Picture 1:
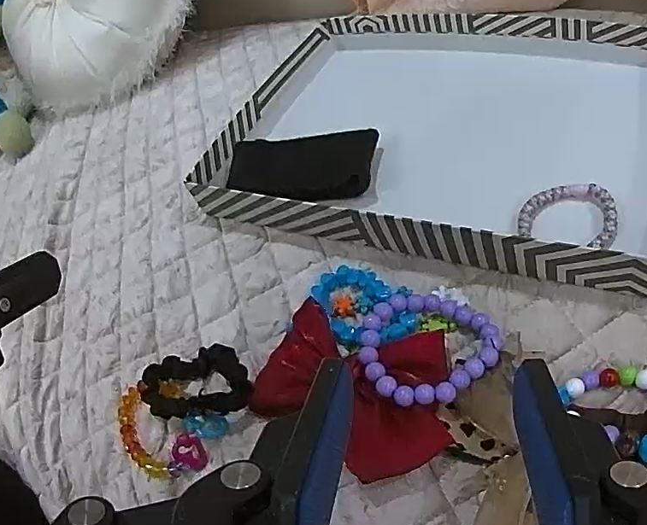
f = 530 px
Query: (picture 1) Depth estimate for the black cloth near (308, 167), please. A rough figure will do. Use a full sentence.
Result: The depth at the black cloth near (308, 167) is 14 inches.
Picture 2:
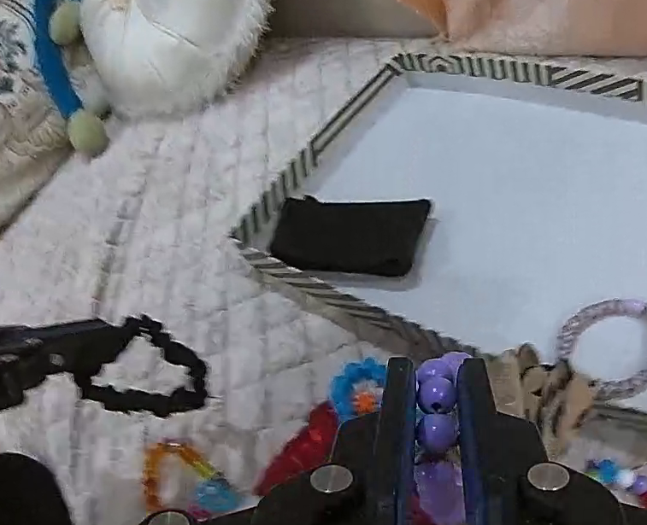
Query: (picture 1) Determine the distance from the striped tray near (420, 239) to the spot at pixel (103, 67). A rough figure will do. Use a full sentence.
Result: As the crow flies, the striped tray near (420, 239) to the spot at pixel (103, 67) is 19 inches.
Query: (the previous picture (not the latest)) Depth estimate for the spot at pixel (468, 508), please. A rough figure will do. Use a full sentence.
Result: The estimated depth of the spot at pixel (468, 508) from the camera is 8 inches.
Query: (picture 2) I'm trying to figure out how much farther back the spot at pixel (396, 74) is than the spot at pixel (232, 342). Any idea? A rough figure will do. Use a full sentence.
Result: With the spot at pixel (232, 342) set to zero depth, the spot at pixel (396, 74) sits at 3 inches.
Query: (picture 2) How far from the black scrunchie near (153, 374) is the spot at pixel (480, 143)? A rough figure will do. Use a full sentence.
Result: The direct distance between the spot at pixel (480, 143) and the black scrunchie near (153, 374) works out to 12 inches.
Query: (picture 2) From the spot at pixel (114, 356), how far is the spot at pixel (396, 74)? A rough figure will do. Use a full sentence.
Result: Going straight from the spot at pixel (114, 356) to the spot at pixel (396, 74) covers 13 inches.
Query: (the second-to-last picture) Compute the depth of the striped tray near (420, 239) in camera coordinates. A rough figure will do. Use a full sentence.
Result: The camera is separated from the striped tray near (420, 239) by 11 inches.
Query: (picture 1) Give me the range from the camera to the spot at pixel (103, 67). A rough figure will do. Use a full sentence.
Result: The distance from the camera to the spot at pixel (103, 67) comes out to 23 inches.
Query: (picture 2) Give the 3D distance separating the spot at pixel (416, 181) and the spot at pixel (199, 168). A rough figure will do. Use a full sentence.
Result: The segment joining the spot at pixel (416, 181) and the spot at pixel (199, 168) has a length of 10 inches.
